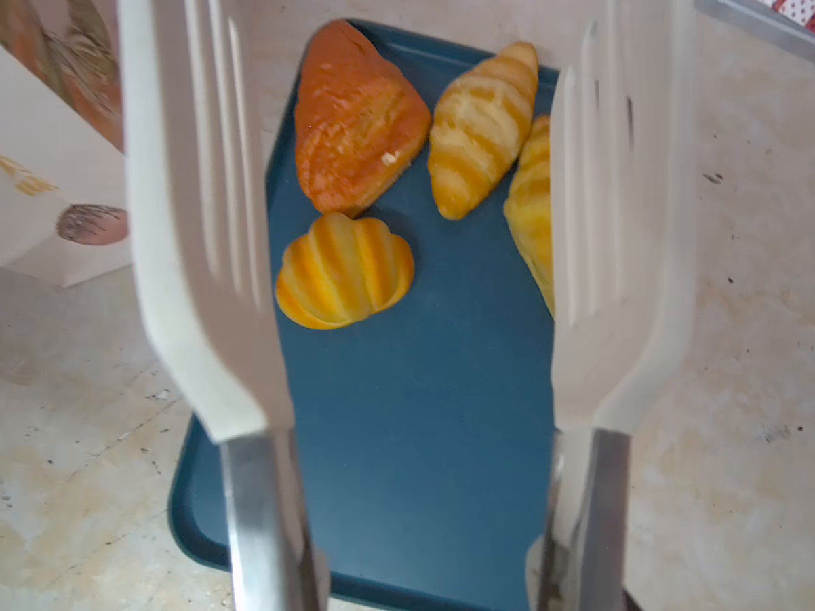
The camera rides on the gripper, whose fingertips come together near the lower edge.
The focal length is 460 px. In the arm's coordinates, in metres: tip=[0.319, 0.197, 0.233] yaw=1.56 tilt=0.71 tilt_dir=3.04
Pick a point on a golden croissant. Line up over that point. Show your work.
Golden croissant: at (346, 266)
Spot straight below the gripper: (403, 487)
Error right in the picture: about -0.038 m
Error up in the picture: about 0.124 m
Picture right, in the arm's axes = (cos(yaw), sin(yaw)) = (cos(1.56), sin(1.56)) = (0.011, 1.000)
Picture up, in the arm's axes = (-sin(yaw), cos(yaw)) = (-1.000, 0.011)
Move = error right * picture right + error up * picture up = -0.038 * (0.011, 1.000) + 0.124 * (-1.000, 0.011) = (-0.124, -0.037) m
Target = tip + move = (0.319, 0.197) + (-0.124, -0.037) = (0.195, 0.160) m
Length of the move = sqrt((-0.124)^2 + (-0.037)^2) = 0.129 m
Lined up already (within 0.02 m)? 0.129 >= 0.02, so no
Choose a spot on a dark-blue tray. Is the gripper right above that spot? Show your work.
Dark-blue tray: at (422, 390)
Spot straight below the gripper: (403, 487)
Error right in the picture: about 0.012 m
Error up in the picture: about 0.059 m
Picture right, in the arm's axes = (cos(yaw), sin(yaw)) = (cos(1.56), sin(1.56)) = (0.011, 1.000)
Picture up, in the arm's axes = (-sin(yaw), cos(yaw)) = (-1.000, 0.011)
Move = error right * picture right + error up * picture up = 0.012 * (0.011, 1.000) + 0.059 * (-1.000, 0.011) = (-0.059, 0.013) m
Target = tip + move = (0.319, 0.197) + (-0.059, 0.013) = (0.260, 0.210) m
Length of the move = sqrt((-0.059)^2 + 0.013^2) = 0.060 m
Lined up (within 0.02 m)? 0.060 >= 0.02, so no
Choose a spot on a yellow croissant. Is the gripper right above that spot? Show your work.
Yellow croissant: at (486, 105)
Spot straight below the gripper: (403, 487)
Error right in the picture: about 0.051 m
Error up in the picture: about 0.232 m
Picture right, in the arm's axes = (cos(yaw), sin(yaw)) = (cos(1.56), sin(1.56)) = (0.011, 1.000)
Picture up, in the arm's axes = (-sin(yaw), cos(yaw)) = (-1.000, 0.011)
Move = error right * picture right + error up * picture up = 0.051 * (0.011, 1.000) + 0.232 * (-1.000, 0.011) = (-0.231, 0.054) m
Target = tip + move = (0.319, 0.197) + (-0.231, 0.054) = (0.088, 0.251) m
Length of the move = sqrt((-0.231)^2 + 0.054^2) = 0.237 m
Lined up (within 0.02 m)? 0.237 >= 0.02, so no
